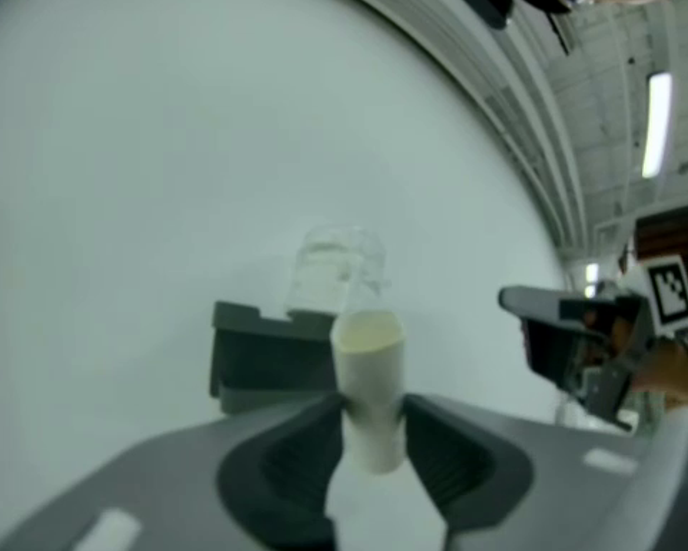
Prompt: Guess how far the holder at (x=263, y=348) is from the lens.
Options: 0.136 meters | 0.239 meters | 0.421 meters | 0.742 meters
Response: 0.239 meters

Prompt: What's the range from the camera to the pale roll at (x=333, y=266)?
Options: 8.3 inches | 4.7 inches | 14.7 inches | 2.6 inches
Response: 8.3 inches

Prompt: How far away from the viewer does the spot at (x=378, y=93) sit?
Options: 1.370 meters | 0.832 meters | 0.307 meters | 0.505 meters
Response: 0.505 meters

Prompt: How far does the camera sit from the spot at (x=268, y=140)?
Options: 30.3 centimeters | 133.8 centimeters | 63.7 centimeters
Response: 30.3 centimeters

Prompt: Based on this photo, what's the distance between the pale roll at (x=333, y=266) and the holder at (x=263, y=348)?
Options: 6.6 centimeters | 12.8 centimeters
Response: 12.8 centimeters

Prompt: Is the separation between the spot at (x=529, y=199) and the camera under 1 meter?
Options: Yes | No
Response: No

